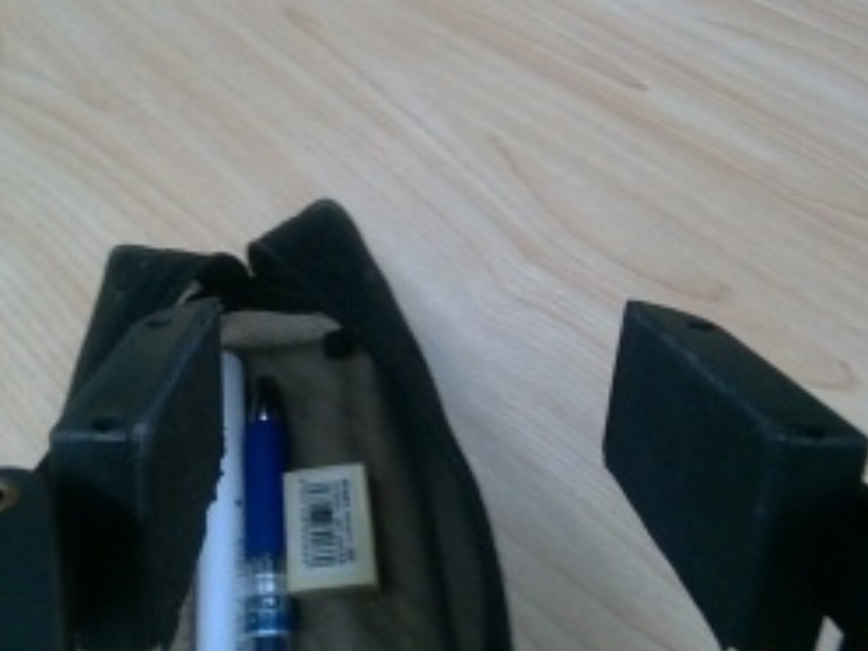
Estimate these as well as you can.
Prompt: Toward which side of the frame must the blue pen @ x=267, y=600 be moved to get to the pencil case @ x=400, y=649? Say left or right.
Response: right

Prompt: As seen in the frame, should the white eraser @ x=330, y=519 be carried up or down to reach the pencil case @ x=400, y=649?
Response: down

Prompt: From this view, does the white eraser @ x=330, y=519 appear narrower than 0.44 in?
Response: no

